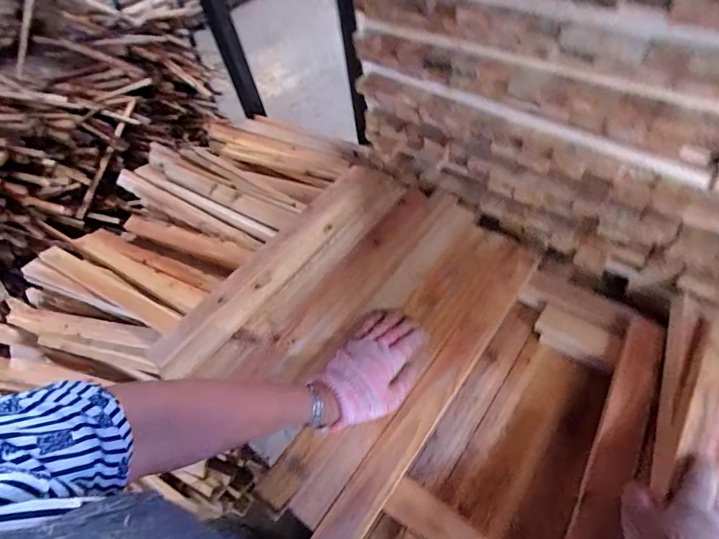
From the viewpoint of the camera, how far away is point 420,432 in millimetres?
485

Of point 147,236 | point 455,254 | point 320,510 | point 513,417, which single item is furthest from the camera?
point 147,236

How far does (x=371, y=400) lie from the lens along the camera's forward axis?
1.507ft

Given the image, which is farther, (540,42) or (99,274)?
(99,274)

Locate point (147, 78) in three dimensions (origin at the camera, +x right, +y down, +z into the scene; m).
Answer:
(-1.064, -0.957, 2.010)

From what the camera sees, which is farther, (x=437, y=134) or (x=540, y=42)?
(x=437, y=134)

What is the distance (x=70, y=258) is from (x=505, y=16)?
3.432ft

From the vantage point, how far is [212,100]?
233.2 cm

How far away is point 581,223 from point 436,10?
369 mm

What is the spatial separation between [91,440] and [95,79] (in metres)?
2.250

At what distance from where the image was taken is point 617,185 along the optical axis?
1.768 ft

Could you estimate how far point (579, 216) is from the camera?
1.984ft

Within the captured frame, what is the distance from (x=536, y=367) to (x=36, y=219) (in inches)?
63.30

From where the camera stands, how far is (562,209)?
24.40 inches

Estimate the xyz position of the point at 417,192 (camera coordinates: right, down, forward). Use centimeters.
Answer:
(10.5, -13.9, 73.7)

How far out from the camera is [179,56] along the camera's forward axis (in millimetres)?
2191

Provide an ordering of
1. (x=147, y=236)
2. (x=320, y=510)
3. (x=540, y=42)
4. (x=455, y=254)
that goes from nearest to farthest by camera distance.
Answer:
(x=320, y=510) < (x=540, y=42) < (x=455, y=254) < (x=147, y=236)

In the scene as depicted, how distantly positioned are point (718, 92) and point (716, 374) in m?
0.322

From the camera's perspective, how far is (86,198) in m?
1.522

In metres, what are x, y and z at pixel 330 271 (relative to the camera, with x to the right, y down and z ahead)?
(-0.047, 0.004, 0.645)

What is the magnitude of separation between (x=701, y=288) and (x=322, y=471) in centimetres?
56.5

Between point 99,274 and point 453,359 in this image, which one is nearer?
point 453,359

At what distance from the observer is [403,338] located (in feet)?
1.679
